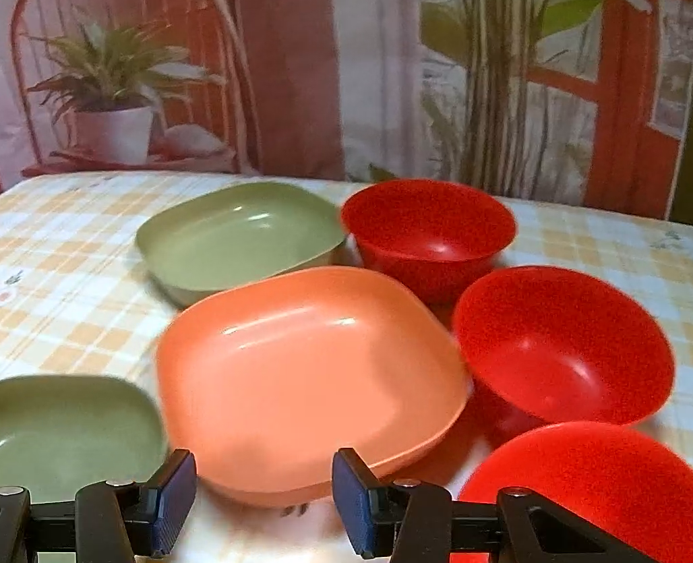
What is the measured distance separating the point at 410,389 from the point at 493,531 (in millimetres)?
174

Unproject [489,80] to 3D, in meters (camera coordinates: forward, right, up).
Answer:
(0.478, 0.152, 0.207)

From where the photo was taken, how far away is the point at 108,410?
23.1cm

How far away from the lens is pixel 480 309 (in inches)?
10.01

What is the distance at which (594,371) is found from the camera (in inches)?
9.93

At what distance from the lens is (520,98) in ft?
1.563

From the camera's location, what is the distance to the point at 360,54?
0.506 m

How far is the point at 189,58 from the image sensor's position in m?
0.553

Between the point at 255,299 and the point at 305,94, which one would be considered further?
the point at 305,94

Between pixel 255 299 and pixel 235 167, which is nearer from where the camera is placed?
pixel 255 299

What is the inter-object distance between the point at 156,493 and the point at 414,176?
52.1cm

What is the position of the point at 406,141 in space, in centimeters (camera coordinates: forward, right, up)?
(54.8, 6.9, 15.5)

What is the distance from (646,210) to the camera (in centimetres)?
48.0

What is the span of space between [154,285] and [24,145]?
0.577 m

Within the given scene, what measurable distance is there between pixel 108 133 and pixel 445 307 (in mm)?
563

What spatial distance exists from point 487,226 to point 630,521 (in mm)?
221

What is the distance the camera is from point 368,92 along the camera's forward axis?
1.737ft

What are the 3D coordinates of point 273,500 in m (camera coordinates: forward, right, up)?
(0.186, -0.027, -0.086)

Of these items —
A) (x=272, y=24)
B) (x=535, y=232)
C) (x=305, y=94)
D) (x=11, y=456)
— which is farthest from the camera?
(x=305, y=94)

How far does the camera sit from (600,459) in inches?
6.86

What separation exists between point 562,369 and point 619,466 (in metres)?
0.092

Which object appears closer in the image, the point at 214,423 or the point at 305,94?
the point at 214,423

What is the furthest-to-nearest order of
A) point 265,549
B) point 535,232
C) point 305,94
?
point 305,94 > point 535,232 > point 265,549
